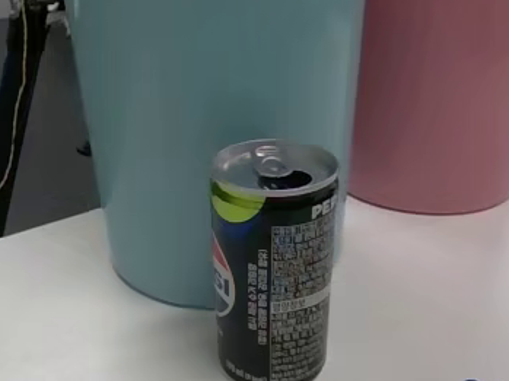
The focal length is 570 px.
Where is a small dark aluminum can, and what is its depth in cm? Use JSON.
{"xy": [274, 267], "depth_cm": 22.6}
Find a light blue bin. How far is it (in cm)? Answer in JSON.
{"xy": [207, 35], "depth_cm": 23.8}
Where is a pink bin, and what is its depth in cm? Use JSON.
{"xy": [463, 12], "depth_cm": 33.3}
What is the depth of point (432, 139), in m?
0.378
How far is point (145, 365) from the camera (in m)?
0.281
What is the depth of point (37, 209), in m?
2.319
